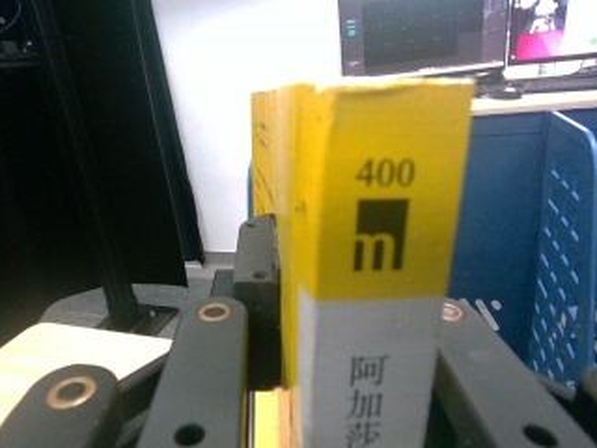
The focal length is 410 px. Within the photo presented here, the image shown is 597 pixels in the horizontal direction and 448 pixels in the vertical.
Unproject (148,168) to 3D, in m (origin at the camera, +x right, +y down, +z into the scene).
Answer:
(-0.536, -0.196, 1.410)

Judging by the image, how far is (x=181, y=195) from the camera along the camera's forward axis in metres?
1.978

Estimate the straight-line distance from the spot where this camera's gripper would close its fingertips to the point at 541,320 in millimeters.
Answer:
221

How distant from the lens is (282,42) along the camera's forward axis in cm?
165.1

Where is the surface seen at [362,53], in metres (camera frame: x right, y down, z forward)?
(0.249, -0.671, 1.608)

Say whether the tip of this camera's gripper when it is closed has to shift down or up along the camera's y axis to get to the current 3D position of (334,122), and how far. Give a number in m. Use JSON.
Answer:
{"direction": "up", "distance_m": 0.017}

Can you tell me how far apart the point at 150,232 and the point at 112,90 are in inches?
20.51

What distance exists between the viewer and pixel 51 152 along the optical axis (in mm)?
1407

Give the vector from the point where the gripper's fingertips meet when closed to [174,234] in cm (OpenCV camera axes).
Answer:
(-46.5, 3.2, 137.0)

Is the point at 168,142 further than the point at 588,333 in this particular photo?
Yes

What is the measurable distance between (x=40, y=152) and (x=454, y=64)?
156.9 centimetres

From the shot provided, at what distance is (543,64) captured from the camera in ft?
4.964

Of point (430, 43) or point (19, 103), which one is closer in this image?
point (19, 103)

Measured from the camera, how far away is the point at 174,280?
5.130ft

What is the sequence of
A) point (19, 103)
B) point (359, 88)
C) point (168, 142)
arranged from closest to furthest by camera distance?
point (359, 88)
point (19, 103)
point (168, 142)

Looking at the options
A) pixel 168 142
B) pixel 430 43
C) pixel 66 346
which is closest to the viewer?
pixel 66 346

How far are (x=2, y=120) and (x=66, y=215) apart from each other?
397 mm

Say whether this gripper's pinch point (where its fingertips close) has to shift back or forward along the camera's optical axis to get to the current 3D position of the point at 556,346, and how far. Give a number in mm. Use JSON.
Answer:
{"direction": "forward", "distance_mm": 122}

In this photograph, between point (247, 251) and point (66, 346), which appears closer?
point (247, 251)

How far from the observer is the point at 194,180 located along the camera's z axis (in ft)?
6.545

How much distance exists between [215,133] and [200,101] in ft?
0.516

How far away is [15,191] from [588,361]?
5.196 ft

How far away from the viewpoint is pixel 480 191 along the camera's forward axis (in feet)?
0.918

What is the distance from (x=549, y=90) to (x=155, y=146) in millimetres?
1409

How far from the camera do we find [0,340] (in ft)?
4.184

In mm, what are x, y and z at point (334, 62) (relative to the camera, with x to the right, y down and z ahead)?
(143, -648, 1635)

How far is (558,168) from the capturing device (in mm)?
237
